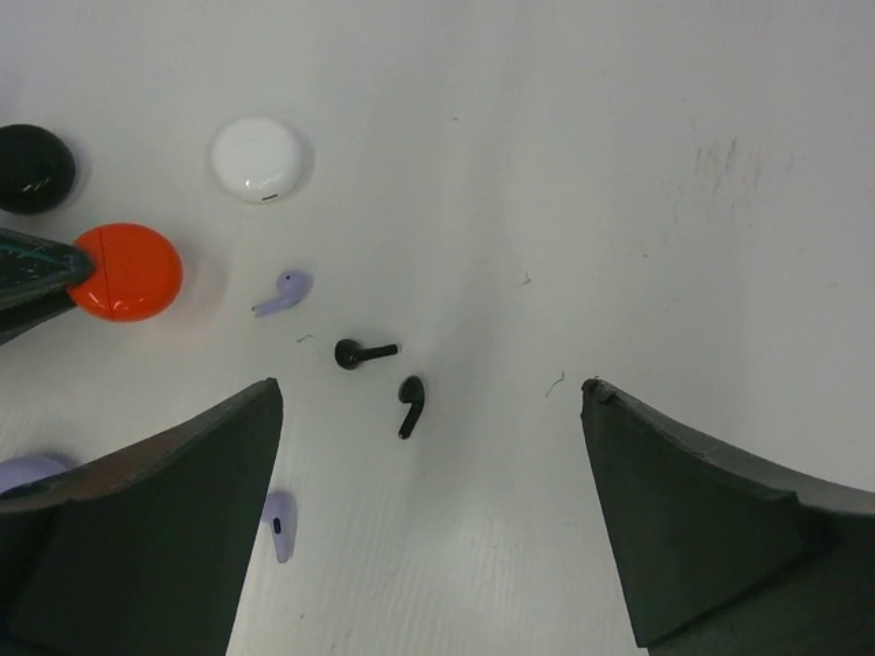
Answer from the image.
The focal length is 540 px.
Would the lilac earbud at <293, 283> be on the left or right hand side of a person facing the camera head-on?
right

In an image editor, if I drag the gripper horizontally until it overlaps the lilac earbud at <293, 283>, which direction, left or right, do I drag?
left

